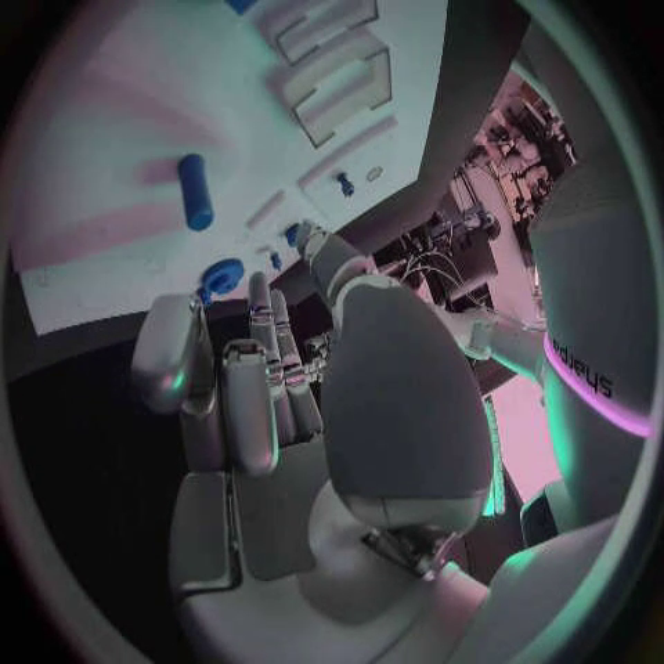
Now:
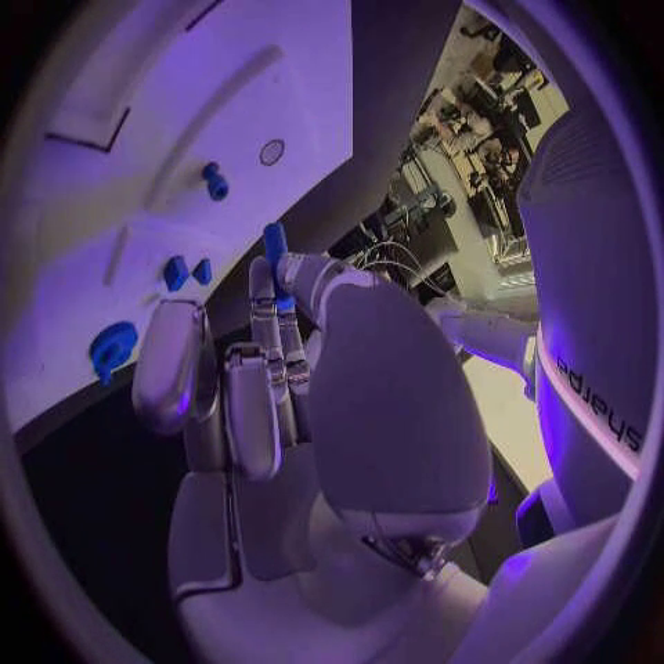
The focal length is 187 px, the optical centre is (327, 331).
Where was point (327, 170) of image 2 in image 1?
[398, 188]
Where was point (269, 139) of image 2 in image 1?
[374, 166]
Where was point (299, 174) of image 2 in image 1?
[382, 189]
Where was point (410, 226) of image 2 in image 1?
[453, 241]
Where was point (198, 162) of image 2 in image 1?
[339, 170]
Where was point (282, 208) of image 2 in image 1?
[364, 209]
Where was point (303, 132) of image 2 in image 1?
[393, 164]
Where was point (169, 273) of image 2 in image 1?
[290, 234]
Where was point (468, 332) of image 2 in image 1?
[495, 342]
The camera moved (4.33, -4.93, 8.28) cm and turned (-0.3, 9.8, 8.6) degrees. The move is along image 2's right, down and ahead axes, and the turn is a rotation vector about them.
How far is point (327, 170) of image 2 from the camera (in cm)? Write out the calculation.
Match in image 1: (398, 188)
Lens distortion: too large to triangulate
Estimated depth ≈ 20.0 cm
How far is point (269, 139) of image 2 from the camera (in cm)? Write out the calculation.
Match in image 1: (374, 166)
Lens distortion: too large to triangulate
Estimated depth ≈ 10.5 cm
